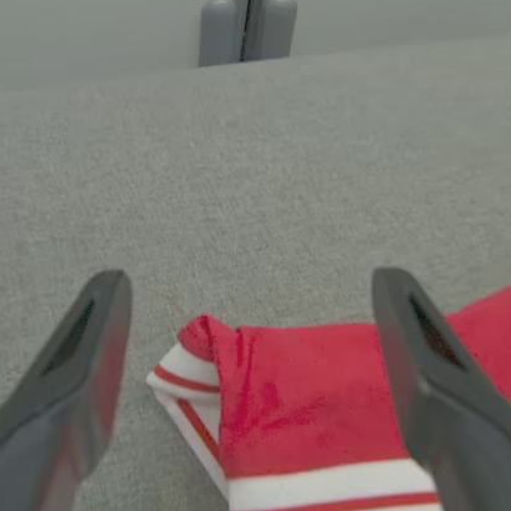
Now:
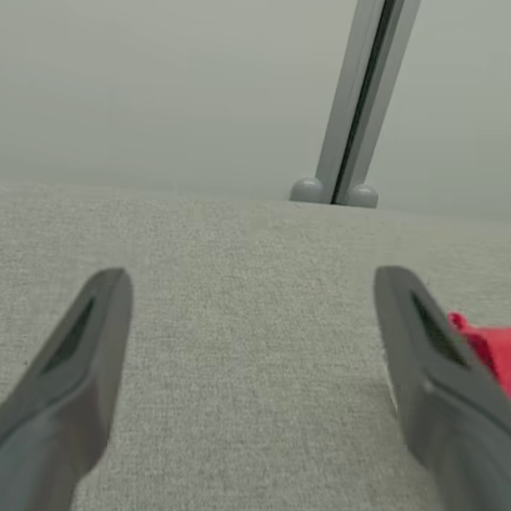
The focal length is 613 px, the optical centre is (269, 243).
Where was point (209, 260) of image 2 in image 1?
[175, 201]
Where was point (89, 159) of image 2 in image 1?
out of view
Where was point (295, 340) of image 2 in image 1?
[301, 294]
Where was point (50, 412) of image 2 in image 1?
on the gripper
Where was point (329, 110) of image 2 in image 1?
out of view
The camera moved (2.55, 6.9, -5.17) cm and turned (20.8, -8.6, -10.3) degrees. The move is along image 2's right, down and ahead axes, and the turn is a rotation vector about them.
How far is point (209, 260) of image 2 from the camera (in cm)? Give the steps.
In image 1: (175, 201)
Lens distortion: small
With the camera's turn undone = (175, 201) rotated by (-20.8, 8.6, 10.3) degrees = (255, 419)
Shift in y = 419 - 260 = 159 px
Pixels from centre = 419 - 243 = 176 px
Depth = (focal length * move down - pixels from centre * move ahead) / shift = (613 * 6.9 - 176 * (-5.17)) / 159 = (4229.7 - (-909.92)) / 159 = 5139.62 / 159 = 32.3 cm
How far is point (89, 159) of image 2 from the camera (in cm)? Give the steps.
In image 1: out of view, so can't triangulate
Depth by eye: about 70.1 cm
